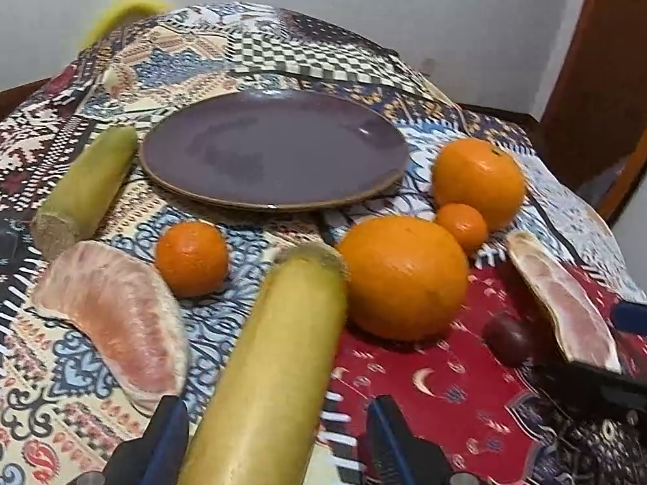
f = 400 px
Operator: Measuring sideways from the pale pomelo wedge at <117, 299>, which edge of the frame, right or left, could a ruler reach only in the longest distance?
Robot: Right
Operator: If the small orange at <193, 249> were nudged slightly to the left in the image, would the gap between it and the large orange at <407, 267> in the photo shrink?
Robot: No
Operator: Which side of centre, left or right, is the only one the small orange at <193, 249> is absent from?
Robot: Right
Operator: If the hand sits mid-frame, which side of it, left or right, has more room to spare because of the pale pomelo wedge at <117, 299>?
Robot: Right
